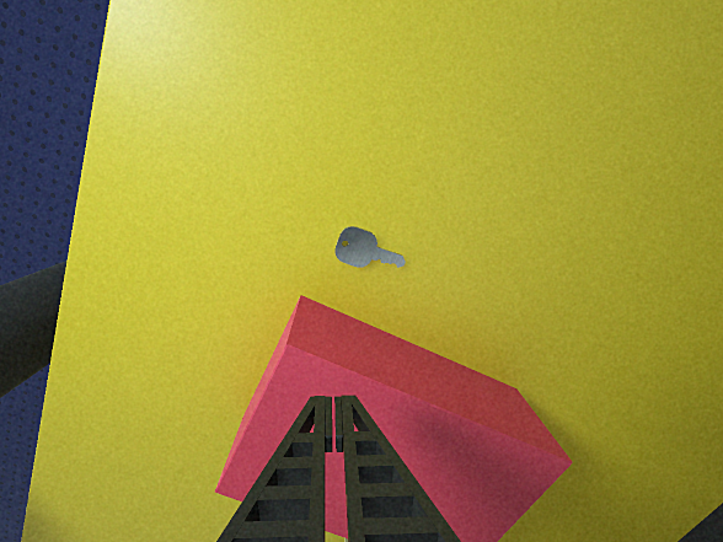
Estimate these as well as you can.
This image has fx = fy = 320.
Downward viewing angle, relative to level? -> 70°
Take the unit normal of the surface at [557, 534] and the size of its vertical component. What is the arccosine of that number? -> 0°
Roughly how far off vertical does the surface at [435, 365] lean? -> 0°
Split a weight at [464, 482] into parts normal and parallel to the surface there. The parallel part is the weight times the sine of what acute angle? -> 0°
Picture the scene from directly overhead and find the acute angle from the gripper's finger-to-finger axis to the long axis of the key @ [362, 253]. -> 20°
